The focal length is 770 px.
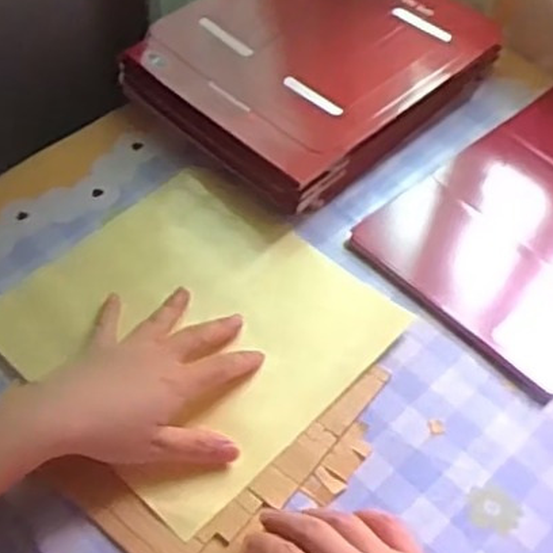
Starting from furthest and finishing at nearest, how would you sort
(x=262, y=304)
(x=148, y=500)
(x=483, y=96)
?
(x=483, y=96), (x=262, y=304), (x=148, y=500)

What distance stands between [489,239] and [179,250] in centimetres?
22.9

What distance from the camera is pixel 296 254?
56.4 centimetres

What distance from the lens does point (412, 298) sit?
542 millimetres

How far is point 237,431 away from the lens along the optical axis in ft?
1.546

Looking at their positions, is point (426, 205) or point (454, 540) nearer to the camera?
point (454, 540)

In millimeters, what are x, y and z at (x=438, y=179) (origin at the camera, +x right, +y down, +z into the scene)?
(126, -75, 620)

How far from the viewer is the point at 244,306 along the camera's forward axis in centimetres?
52.9

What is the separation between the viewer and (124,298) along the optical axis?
518 mm

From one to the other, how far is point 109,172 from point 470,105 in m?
0.311

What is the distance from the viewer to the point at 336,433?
0.478 m

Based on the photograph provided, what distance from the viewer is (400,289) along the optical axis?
549mm

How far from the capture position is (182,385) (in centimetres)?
44.3

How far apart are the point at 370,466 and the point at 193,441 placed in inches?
4.38

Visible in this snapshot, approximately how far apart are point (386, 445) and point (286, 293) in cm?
12.7

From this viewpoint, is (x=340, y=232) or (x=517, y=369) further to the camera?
(x=340, y=232)

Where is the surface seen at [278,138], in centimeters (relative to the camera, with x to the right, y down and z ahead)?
(0.1, -10.0, 57.6)

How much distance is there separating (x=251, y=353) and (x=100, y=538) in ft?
0.482

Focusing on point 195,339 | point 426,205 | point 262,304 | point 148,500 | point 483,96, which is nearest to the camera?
point 148,500

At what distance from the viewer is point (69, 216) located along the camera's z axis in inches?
22.45

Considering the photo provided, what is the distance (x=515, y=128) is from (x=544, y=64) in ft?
0.297

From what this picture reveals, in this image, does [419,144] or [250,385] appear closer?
[250,385]

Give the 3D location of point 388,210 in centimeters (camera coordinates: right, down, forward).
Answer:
(8.4, -4.9, 59.6)
